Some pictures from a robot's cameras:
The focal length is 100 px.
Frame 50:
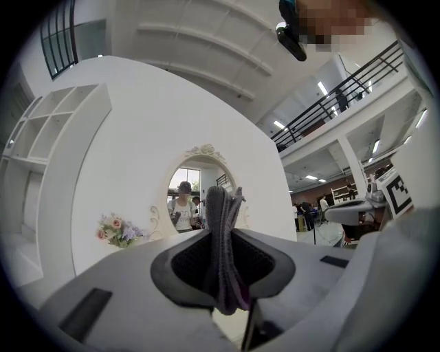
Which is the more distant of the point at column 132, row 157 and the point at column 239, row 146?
point at column 239, row 146
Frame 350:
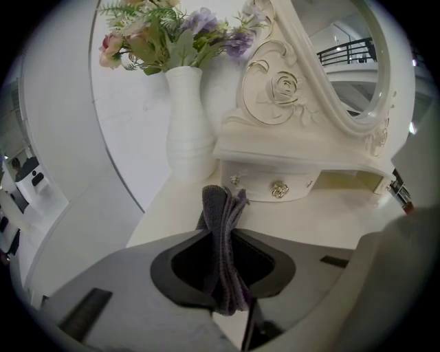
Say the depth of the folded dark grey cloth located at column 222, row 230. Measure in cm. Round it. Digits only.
10
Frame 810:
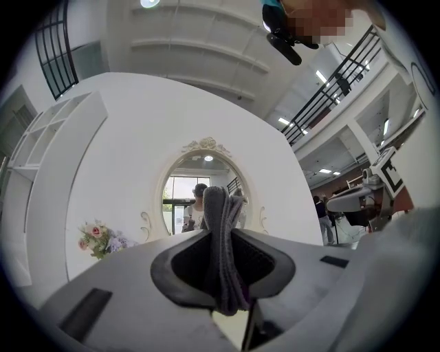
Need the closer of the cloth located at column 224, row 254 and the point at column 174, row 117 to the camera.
cloth located at column 224, row 254
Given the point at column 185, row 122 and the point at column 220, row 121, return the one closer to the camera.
point at column 185, row 122
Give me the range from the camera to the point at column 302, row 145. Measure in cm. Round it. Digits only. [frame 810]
251
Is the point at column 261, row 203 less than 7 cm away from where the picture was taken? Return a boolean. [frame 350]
false
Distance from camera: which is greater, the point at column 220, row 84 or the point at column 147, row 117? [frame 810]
point at column 220, row 84
